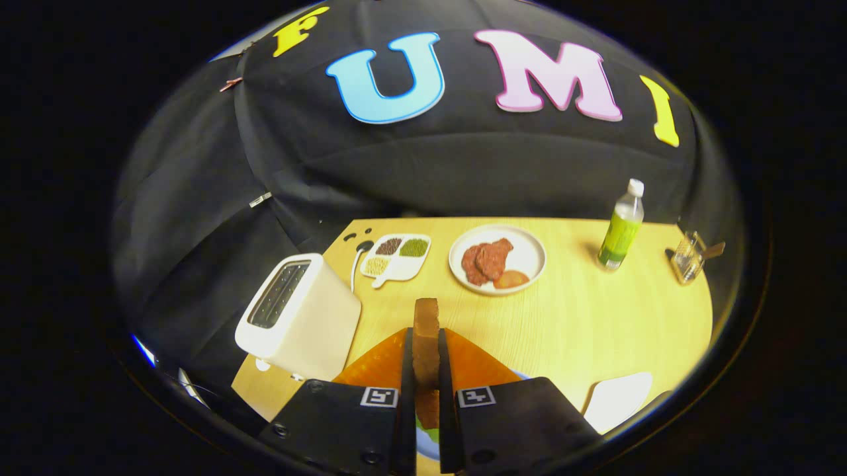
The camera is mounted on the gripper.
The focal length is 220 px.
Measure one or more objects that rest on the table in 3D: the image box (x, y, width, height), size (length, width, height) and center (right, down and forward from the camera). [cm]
- white divided tray: [360, 233, 71, 55], [14.9, 12.0, 2.1], [-5.3, 7.1, 49.5] cm

